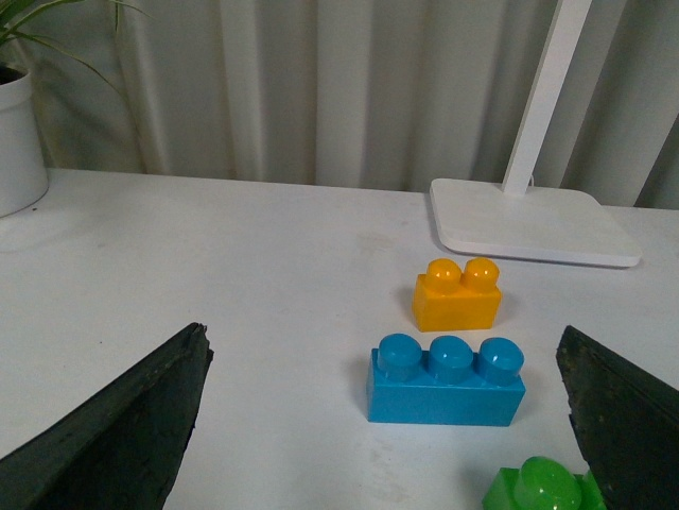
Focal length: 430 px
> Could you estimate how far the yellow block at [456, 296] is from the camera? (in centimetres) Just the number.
33.9
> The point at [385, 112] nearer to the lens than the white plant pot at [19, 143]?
no
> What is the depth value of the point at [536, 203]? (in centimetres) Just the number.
54.1
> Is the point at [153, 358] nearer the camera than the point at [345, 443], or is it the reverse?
point at [153, 358]
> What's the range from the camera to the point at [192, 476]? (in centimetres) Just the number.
24.7
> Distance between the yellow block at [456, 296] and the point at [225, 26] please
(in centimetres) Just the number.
44.7
